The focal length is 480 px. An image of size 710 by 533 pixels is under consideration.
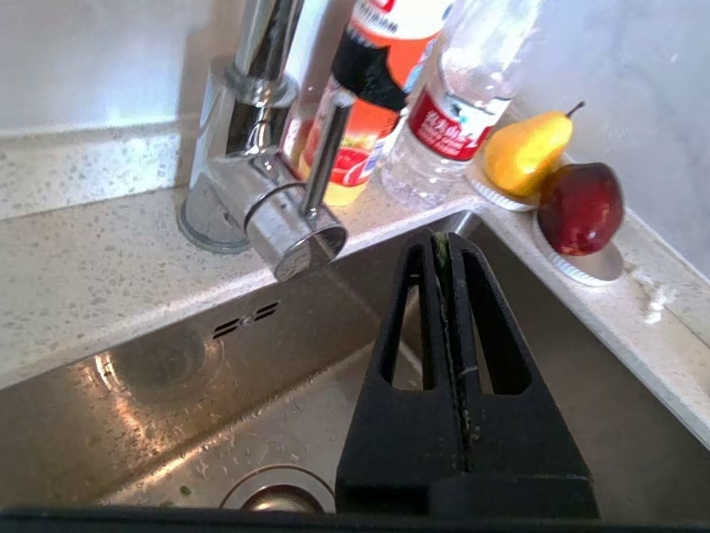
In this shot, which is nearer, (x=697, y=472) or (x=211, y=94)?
(x=211, y=94)

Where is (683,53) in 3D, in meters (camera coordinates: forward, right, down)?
(0.402, 0.298, -0.193)

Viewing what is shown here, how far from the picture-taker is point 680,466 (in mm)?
403

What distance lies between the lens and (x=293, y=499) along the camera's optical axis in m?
0.450

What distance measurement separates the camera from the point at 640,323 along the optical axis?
1.433 feet

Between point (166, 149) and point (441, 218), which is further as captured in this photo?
point (441, 218)

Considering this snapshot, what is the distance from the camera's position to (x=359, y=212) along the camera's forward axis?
0.386 metres

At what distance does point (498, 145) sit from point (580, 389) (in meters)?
0.258

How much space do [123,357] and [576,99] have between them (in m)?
0.480

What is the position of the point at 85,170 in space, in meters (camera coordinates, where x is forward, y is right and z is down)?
(0.273, -0.147, -0.053)

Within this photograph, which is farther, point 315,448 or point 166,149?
point 315,448

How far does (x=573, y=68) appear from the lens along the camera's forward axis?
0.478m

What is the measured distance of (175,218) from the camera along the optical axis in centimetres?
31.2

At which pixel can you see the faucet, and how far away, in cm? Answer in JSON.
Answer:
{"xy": [259, 200], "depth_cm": 24.7}

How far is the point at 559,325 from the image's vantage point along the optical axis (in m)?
0.451

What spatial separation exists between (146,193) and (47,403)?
0.437ft

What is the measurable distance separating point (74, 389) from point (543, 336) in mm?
397

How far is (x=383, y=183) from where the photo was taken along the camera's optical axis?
414mm
